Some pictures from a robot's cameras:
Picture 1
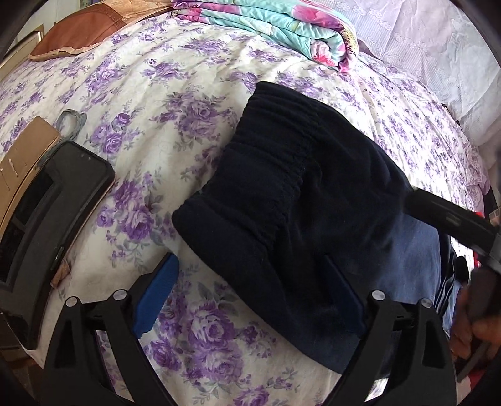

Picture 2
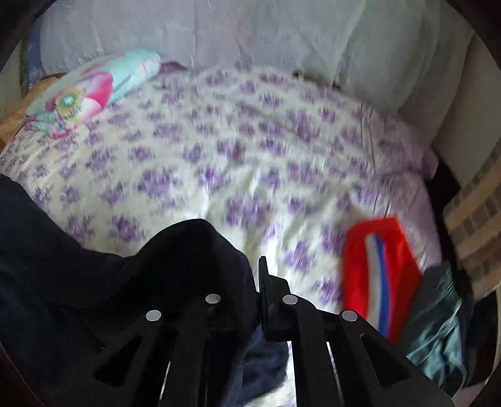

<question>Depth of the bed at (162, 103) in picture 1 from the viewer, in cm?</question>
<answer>14.4 cm</answer>
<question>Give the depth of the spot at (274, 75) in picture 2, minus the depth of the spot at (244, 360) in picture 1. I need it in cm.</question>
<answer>37.4 cm</answer>
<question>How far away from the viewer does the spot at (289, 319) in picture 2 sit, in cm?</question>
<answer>6.9 cm</answer>
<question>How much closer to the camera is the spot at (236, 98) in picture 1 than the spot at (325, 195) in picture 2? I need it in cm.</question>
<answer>18.8 cm</answer>
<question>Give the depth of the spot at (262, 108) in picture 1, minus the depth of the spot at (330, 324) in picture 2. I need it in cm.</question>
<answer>4.8 cm</answer>
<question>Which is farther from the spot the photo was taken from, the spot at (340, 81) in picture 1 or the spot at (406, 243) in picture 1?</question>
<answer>the spot at (340, 81) in picture 1</answer>
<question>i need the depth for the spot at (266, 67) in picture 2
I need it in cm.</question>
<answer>45.9 cm</answer>
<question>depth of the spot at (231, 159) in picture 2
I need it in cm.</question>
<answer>35.5 cm</answer>
